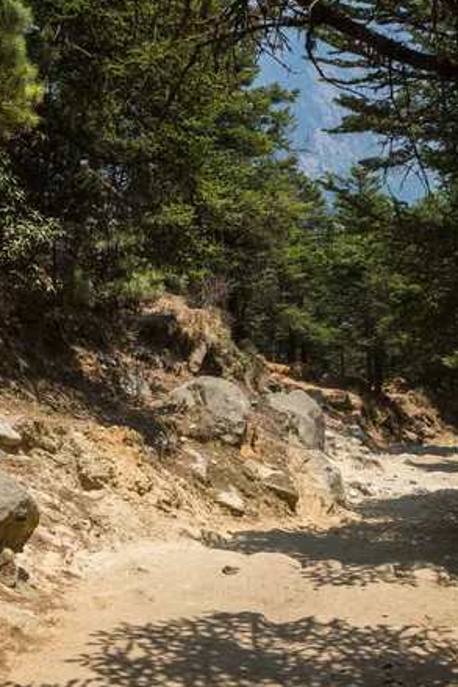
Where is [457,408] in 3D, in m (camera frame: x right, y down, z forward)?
(12.96, 3.71, 34.94)

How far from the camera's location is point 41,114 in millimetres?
11811

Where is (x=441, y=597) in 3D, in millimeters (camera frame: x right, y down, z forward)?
(2505, 2993, 7100)

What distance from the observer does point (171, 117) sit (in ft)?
38.7

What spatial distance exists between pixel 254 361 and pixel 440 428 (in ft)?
55.5

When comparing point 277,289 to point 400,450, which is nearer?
point 400,450

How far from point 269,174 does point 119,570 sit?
706 inches

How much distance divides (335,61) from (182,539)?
7.21 m

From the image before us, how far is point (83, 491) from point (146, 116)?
7.54 m

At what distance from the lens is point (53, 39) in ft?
37.8

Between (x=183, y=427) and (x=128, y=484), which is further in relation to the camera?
(x=183, y=427)

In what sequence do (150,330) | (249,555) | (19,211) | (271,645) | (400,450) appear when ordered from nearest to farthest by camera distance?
(271,645)
(249,555)
(19,211)
(150,330)
(400,450)

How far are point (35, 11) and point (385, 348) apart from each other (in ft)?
79.7

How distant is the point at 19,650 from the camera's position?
4.96 metres

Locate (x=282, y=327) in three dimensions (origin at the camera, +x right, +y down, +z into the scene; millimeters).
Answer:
(2507, -748, 29249)

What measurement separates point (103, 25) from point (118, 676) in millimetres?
11299

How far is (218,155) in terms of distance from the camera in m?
15.4

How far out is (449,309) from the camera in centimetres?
881

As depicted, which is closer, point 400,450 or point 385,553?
point 385,553

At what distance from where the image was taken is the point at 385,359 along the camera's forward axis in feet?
123

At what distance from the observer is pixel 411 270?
692 centimetres

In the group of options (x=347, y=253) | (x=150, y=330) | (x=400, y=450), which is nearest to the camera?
(x=150, y=330)

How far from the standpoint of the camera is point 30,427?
9.25 metres
